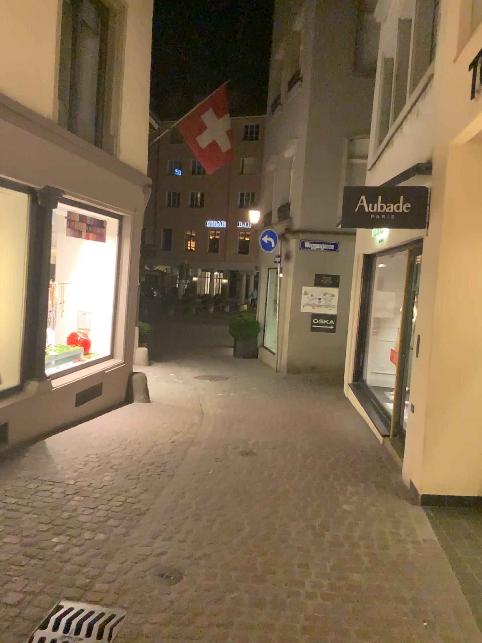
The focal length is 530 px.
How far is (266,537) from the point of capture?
3.55 meters

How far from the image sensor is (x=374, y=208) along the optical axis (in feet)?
15.6

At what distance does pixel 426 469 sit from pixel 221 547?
1919 millimetres

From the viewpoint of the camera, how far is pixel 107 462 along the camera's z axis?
4.84 meters

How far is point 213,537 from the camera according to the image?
3.50m

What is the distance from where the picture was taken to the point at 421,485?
4363mm

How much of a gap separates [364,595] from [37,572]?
1790mm

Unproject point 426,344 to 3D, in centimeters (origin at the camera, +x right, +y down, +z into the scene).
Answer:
(150, 24, 430)

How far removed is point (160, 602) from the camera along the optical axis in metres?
2.75

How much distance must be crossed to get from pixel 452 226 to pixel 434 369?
1134 millimetres

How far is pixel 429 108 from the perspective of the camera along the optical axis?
421 cm

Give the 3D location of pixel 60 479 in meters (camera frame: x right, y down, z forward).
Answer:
(-1.45, 1.33, 4.30)

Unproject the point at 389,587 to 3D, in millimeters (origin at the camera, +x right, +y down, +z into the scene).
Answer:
(835, 1530, 2994)

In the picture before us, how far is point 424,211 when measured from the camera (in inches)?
180

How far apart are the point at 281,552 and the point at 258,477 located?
1385mm

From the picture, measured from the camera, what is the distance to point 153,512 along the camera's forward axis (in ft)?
12.6

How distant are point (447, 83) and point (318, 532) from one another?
3356mm
